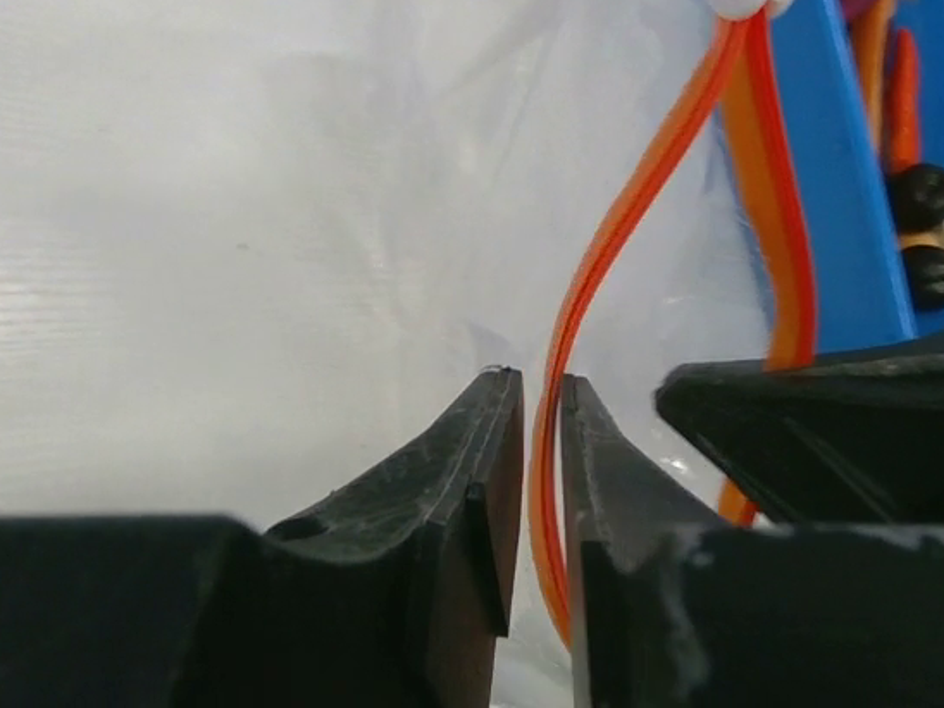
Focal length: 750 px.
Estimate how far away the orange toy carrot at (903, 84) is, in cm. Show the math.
Physical size ≈ 13.9 cm
Edges: (903, 28), (903, 169)
Size in the image = 169 − 28 = 141 px
Depth = focal length × physical size / size in the image = 750 × 13.9 / 141 = 73.9 cm
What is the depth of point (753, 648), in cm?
3.0
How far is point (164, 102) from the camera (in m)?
0.31
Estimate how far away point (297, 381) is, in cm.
34.0
